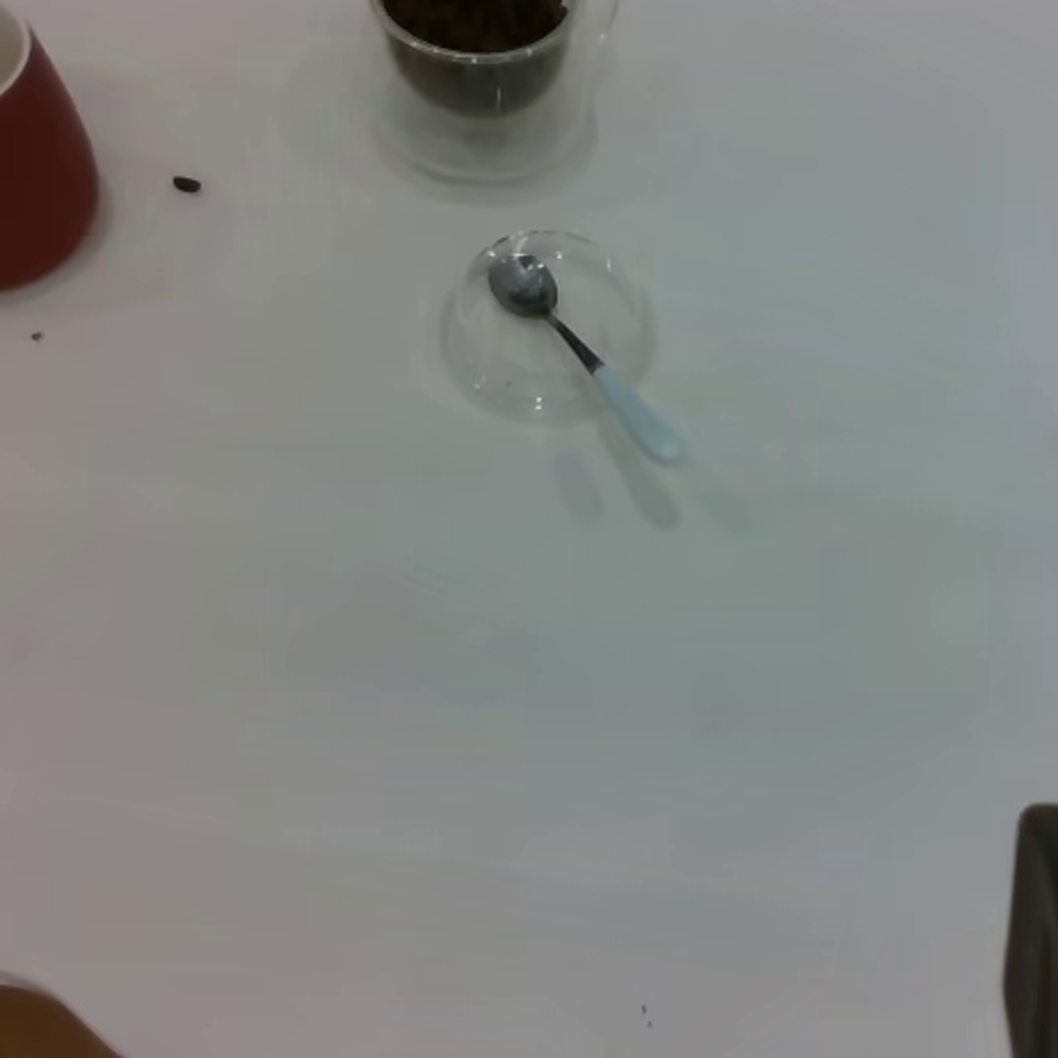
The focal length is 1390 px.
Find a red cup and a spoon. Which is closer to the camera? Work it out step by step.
Red cup: at (19, 172), depth ≈ 51.2 cm
Spoon: at (522, 282), depth ≈ 58.4 cm
Comparison: 51.2 < 58.4
Closer: red cup
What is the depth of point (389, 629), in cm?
50.5
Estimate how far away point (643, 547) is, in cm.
53.0
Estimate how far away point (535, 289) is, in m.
0.579
